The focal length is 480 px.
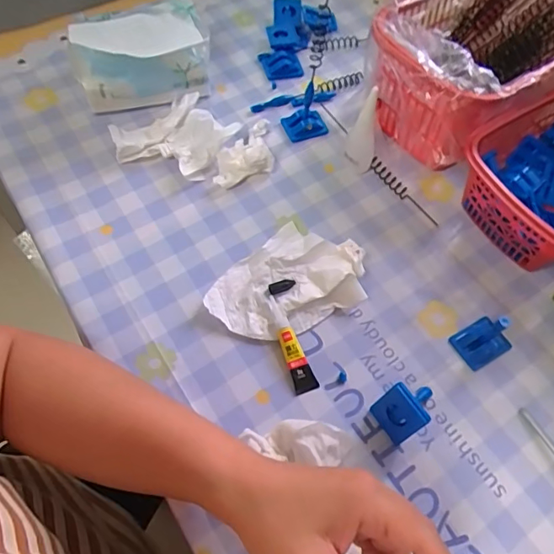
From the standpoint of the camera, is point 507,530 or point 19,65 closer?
point 507,530

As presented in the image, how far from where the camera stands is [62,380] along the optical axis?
32.2 cm

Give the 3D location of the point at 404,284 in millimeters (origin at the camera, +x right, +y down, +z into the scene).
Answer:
(117, 7, 444)

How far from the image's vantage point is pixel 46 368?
32.5cm

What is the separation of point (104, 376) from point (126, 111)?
0.319 m

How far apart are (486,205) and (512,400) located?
0.569ft

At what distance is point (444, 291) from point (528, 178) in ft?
0.503

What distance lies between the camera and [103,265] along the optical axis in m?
0.436

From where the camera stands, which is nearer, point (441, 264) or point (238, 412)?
point (238, 412)

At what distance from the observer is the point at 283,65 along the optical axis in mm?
568

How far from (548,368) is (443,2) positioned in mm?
378

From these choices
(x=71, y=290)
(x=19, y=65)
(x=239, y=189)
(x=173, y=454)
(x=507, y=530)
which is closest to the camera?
(x=173, y=454)

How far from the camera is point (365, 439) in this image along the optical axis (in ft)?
1.227

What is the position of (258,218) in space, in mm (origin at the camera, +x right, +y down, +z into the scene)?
(-18, -57, 470)

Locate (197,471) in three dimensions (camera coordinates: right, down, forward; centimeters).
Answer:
(-4.7, 11.6, 28.7)

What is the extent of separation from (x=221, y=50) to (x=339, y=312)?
39.4cm

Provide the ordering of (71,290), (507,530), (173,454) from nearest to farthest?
1. (173,454)
2. (507,530)
3. (71,290)

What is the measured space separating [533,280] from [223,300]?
11.36 inches

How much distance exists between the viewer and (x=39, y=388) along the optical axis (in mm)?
319

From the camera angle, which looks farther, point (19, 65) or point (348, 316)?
point (19, 65)

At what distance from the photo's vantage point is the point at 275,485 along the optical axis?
274 mm

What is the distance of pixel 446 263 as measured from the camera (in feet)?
1.496

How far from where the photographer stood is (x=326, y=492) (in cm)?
26.7
